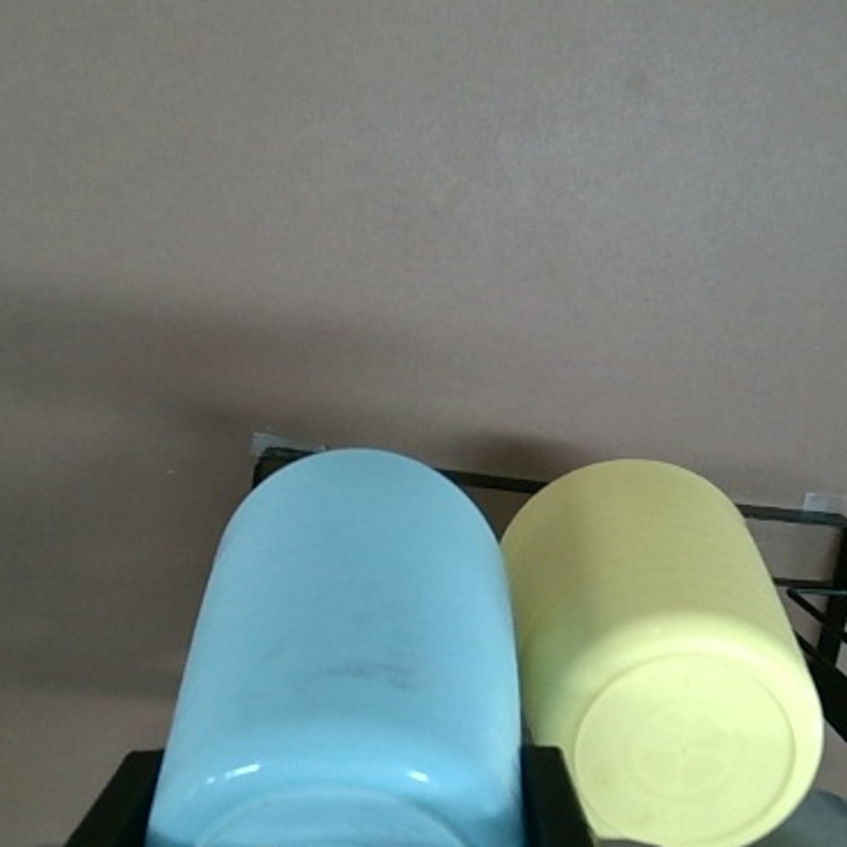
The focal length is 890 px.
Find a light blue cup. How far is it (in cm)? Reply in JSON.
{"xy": [336, 829], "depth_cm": 12.6}
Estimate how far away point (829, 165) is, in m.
0.31
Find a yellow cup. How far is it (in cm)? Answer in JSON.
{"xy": [665, 676], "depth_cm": 17.4}
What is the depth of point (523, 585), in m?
0.22
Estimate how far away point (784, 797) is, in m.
0.18
